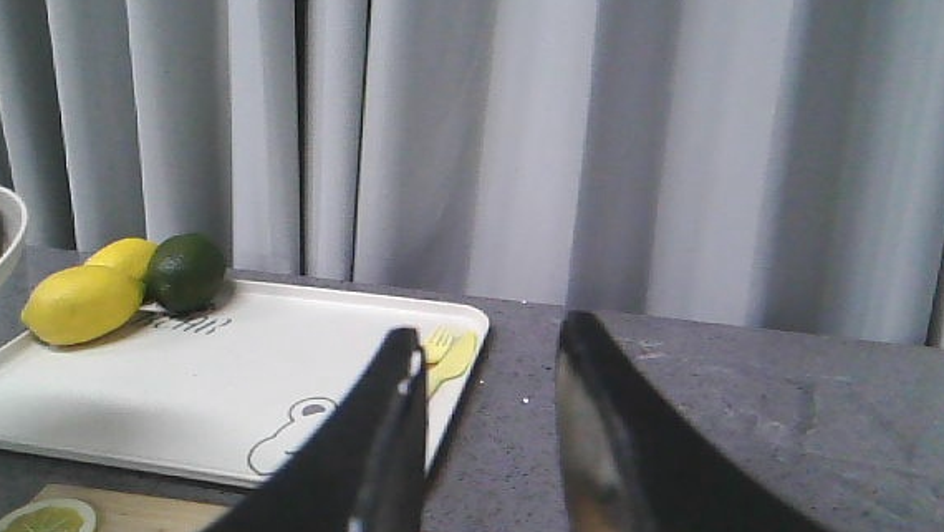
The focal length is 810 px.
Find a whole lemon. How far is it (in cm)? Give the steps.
Pixel: (81, 302)
Opposite edges: (71, 269), (93, 336)
Span in the image = √((93 - 71)² + (336 - 269)²) = 71 px
True span ≈ 5.9 cm
Distance from the camera = focal length · true span / span in the image = 810 · 5.9 / 71 = 67.3 cm
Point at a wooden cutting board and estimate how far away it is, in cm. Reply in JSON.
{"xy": [141, 526], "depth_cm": 46.8}
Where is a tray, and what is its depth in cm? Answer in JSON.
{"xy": [207, 396], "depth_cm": 61.1}
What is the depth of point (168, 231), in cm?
85.9
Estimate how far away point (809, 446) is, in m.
0.59
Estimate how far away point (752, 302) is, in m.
0.76
